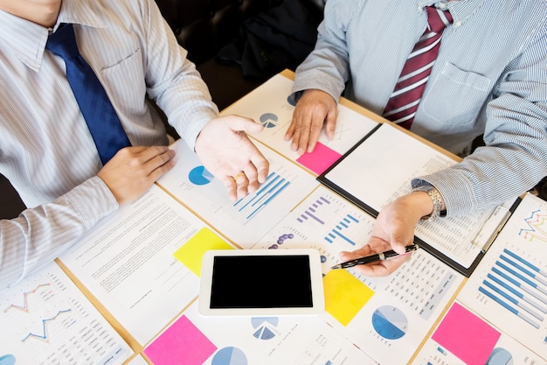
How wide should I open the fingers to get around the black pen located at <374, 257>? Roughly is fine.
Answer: 1 cm
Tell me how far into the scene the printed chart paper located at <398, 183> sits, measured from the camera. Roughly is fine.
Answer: 80 cm
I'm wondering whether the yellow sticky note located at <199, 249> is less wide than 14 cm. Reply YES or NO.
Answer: YES
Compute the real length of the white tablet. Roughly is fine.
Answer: 18 cm
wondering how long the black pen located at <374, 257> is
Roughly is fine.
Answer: 14 cm
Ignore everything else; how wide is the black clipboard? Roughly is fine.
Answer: 21 cm
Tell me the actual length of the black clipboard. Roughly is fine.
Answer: 30 cm
